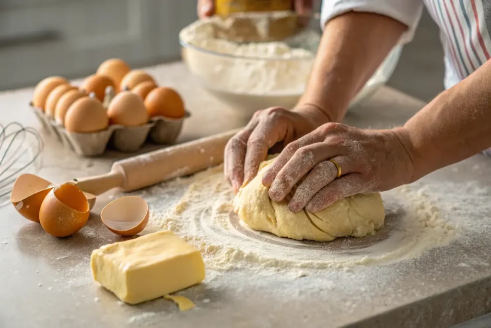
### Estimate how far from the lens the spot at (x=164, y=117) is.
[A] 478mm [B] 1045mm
B

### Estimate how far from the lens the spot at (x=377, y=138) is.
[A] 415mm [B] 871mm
B

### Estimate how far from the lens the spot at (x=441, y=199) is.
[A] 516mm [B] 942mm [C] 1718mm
B

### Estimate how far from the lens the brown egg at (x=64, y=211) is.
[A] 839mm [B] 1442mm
A

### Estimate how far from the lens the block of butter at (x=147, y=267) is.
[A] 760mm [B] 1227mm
A

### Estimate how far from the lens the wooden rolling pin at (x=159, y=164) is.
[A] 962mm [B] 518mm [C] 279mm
A

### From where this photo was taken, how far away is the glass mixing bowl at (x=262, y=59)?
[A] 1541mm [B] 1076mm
B

